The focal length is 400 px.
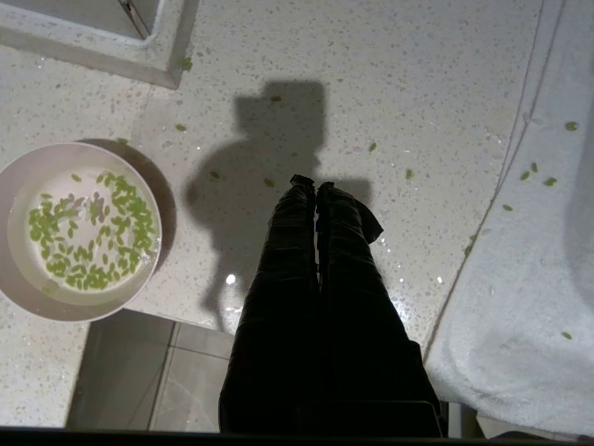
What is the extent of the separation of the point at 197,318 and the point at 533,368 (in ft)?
0.931

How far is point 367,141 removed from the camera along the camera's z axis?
1.108 feet

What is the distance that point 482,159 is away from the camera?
34.7cm

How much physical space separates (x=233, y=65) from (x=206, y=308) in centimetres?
19.8

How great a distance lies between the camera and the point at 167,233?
31.8 centimetres

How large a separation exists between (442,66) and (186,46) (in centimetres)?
21.1

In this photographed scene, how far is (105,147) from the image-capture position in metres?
0.312

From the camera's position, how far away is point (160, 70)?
0.925ft

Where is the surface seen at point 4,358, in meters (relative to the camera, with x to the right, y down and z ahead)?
(-0.230, 0.107, 0.300)

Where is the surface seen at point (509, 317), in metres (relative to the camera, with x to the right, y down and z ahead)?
(0.177, 0.079, 0.345)

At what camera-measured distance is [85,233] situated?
0.978 ft

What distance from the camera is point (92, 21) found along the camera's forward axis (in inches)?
10.26

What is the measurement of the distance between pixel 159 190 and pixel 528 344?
33.1 centimetres

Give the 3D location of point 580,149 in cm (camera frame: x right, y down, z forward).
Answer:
(23.9, -6.2, 35.3)

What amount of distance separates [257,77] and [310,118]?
0.178 feet

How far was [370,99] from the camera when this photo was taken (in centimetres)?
33.8

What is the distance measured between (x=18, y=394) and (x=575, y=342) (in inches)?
18.02

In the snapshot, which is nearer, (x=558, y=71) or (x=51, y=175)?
(x=51, y=175)

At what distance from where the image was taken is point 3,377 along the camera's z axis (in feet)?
0.982
